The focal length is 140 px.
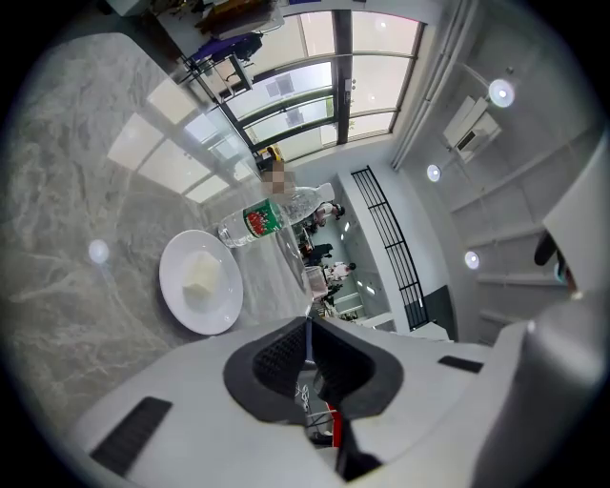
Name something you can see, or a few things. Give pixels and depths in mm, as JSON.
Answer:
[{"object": "plate", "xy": [217, 307], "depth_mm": 200}]

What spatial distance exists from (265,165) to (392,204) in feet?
14.38

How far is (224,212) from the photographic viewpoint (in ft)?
1.00

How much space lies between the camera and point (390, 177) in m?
4.74

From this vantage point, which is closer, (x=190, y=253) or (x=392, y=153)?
(x=190, y=253)

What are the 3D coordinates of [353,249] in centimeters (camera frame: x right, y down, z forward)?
(183.9, 14.1, 550.0)

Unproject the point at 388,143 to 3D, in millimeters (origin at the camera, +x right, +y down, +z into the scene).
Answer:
(2748, -3433, 3842)

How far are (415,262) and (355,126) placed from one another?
4.78 meters

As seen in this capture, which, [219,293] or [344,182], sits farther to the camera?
[344,182]

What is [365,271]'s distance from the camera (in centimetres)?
510.8

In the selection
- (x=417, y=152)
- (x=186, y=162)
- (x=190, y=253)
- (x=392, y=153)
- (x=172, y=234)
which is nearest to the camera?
(x=172, y=234)

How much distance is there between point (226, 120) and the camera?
85.19 inches

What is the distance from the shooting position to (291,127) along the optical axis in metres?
3.04

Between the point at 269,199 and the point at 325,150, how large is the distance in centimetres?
471.2

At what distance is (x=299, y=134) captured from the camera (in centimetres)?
329.3

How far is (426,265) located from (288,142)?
5.92 m

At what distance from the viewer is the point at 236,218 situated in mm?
254

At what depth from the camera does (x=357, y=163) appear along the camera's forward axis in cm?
458.6
